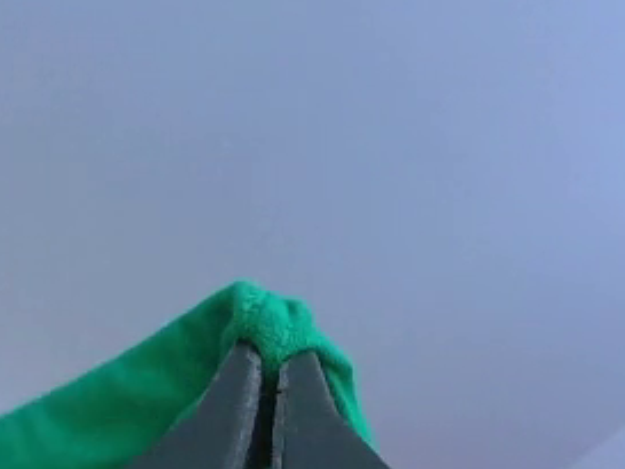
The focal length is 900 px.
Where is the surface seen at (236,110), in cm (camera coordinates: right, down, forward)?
(-5.9, -9.7, 70.7)

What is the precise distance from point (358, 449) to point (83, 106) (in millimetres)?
620

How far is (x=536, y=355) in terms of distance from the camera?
956 millimetres

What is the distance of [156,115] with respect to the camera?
0.694 meters

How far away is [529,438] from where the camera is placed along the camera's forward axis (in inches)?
40.96

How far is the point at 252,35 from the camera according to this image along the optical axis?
67.1 cm

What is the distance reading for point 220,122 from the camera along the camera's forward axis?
0.710 metres

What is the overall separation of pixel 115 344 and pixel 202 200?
175 millimetres

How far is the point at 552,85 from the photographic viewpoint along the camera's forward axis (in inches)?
29.67

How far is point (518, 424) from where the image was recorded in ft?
3.351

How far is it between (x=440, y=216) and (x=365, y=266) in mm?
84

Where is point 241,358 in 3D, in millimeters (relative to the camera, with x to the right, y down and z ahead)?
(-11, 18, 134)

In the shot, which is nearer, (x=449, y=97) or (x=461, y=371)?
(x=449, y=97)

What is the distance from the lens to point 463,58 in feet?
2.364

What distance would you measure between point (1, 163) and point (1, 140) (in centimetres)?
2.0

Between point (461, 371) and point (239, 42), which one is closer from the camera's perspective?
point (239, 42)

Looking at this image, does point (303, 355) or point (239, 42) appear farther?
point (239, 42)
